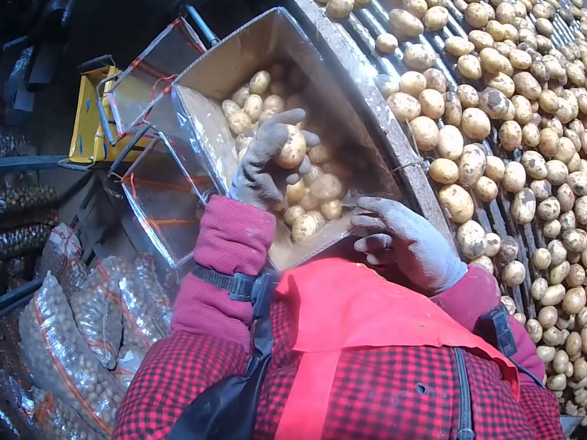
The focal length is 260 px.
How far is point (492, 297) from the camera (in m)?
0.240

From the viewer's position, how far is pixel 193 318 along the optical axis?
0.926ft

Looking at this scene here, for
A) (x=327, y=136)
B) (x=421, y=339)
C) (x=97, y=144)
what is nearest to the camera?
(x=421, y=339)

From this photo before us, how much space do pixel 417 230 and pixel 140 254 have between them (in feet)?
4.138

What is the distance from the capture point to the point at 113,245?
1275 millimetres

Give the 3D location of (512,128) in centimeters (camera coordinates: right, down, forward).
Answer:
(34.0, -15.6, 29.0)

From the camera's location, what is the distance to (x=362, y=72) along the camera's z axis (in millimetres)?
323

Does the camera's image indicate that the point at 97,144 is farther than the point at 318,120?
Yes

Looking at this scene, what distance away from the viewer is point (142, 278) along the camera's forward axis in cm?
105.8

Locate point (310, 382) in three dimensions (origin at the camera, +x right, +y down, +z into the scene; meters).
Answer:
(0.008, 0.100, 0.140)

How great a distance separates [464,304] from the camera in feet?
0.827

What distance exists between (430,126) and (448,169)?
6.8 centimetres

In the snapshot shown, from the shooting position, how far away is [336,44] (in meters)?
0.319

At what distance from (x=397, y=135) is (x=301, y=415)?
12.88 inches

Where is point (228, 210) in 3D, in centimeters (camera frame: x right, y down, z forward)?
(-7.9, -1.2, 31.3)

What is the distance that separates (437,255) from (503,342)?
13.8 cm

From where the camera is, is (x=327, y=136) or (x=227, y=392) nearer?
(x=227, y=392)

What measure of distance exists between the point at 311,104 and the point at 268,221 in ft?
1.035

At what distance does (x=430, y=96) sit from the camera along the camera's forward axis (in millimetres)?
316

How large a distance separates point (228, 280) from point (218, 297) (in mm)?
27

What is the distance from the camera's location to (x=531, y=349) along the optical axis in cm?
21.2

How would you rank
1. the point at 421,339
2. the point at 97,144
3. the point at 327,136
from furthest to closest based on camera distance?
the point at 97,144 → the point at 327,136 → the point at 421,339
